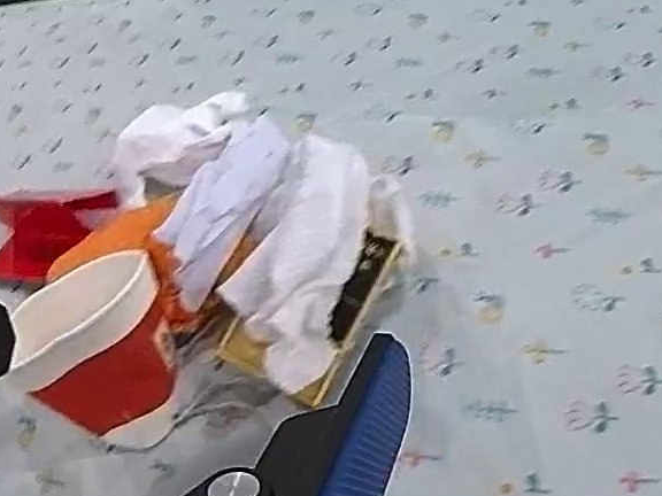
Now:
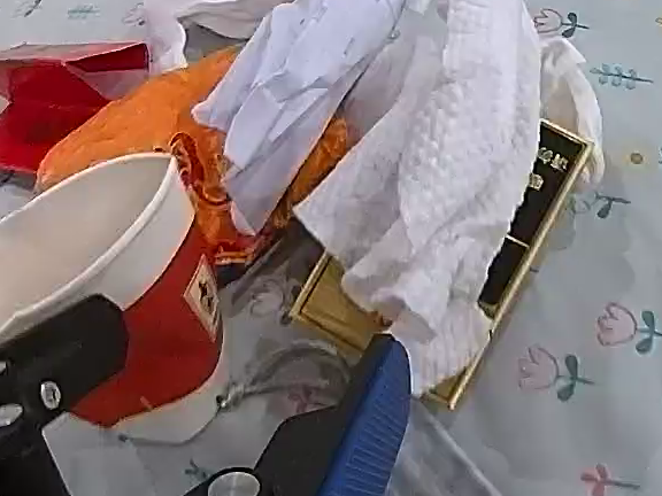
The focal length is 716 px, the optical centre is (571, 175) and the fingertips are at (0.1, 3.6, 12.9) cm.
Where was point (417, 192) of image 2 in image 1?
[280, 264]
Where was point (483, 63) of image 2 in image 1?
[322, 192]
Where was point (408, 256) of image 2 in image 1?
[277, 302]
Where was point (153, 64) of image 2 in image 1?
[121, 205]
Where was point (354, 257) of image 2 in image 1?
[252, 313]
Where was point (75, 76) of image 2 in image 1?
[68, 213]
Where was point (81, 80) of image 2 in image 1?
[71, 216]
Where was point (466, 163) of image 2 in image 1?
[309, 248]
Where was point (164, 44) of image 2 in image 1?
[129, 190]
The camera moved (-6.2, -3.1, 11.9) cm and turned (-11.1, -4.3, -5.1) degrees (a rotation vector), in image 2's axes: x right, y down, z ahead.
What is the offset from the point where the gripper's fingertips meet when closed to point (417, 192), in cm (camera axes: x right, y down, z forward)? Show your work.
Match in image 1: (280, 264)
Lens distortion: too large to triangulate
Depth by eye ~ 16.4 cm
Right of the camera = (x - centre x) * depth / focal length = (417 - 571) * 16.4 / 716 = -3.5 cm
Down from the camera = (y - centre y) * depth / focal length = (192 - 175) * 16.4 / 716 = 0.4 cm
From the fingertips = (right, down, depth) - fingertips = (-3.5, 0.4, 16.4) - (0.1, 3.6, 12.9) = (-3.6, -3.2, 3.5) cm
Between the fingers? no
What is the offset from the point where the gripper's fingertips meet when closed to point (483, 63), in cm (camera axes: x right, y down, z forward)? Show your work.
Match in image 1: (322, 192)
Lens distortion: too large to triangulate
Depth by eye ~ 19.4 cm
Right of the camera = (x - centre x) * depth / focal length = (483 - 571) * 19.4 / 716 = -2.4 cm
Down from the camera = (y - centre y) * depth / focal length = (63 - 175) * 19.4 / 716 = -3.0 cm
From the fingertips = (right, down, depth) - fingertips = (-2.4, -3.0, 19.4) - (0.1, 3.6, 12.9) = (-2.5, -6.6, 6.5) cm
Between the fingers? no
